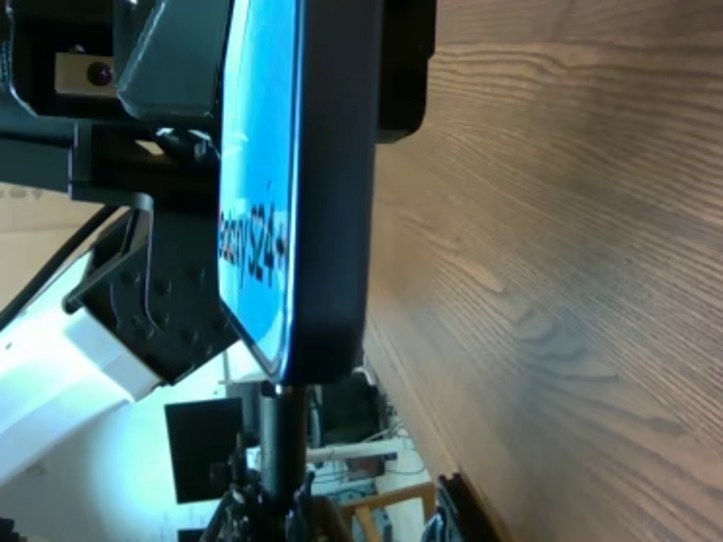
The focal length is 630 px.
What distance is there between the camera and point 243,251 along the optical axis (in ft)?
0.29

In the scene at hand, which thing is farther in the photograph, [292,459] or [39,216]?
[39,216]

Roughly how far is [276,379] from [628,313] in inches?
11.66

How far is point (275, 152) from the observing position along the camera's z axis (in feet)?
0.21

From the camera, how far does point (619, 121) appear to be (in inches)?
12.66

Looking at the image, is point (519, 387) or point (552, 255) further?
point (519, 387)

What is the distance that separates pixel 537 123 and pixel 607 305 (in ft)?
0.40

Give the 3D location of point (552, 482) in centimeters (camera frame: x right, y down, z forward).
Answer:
(12.0, 13.4, 40.8)

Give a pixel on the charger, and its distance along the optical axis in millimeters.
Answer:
[278,441], 92 millimeters

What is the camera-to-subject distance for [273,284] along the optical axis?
0.211 ft

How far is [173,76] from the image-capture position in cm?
12.3

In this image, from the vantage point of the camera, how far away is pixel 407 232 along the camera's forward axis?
664 mm

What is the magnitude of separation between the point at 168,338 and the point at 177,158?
7.4 centimetres

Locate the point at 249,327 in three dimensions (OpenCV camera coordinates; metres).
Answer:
(-0.015, 0.007, 0.081)

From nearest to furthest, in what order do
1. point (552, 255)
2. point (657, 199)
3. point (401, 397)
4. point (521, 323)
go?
point (657, 199), point (552, 255), point (521, 323), point (401, 397)

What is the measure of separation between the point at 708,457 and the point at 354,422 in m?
3.02

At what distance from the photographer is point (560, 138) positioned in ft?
1.23

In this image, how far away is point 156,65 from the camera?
120 millimetres
